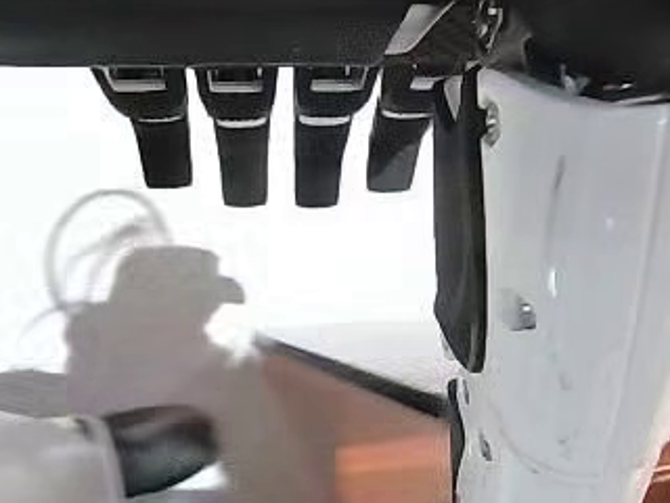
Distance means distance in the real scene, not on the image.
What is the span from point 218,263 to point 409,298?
175mm

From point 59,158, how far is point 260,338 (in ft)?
0.73

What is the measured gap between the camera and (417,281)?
624mm

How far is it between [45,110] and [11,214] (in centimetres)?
9.1

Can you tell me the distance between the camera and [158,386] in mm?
534

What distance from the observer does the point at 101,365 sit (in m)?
0.52

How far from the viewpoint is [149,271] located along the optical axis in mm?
547

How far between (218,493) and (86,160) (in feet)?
0.95

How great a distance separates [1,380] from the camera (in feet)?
1.63

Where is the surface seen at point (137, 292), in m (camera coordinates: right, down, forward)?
(-0.161, 0.033, 0.541)

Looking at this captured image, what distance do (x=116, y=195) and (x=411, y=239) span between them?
26.5 centimetres

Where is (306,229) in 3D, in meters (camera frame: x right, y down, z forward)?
(-0.026, -0.019, 0.599)

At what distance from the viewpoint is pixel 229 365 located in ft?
1.82

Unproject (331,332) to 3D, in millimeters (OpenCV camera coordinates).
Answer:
(-4, 70, 587)

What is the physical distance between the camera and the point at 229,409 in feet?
1.80

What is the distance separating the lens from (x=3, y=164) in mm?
522

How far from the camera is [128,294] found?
0.54m

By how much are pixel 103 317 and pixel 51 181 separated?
0.387 feet
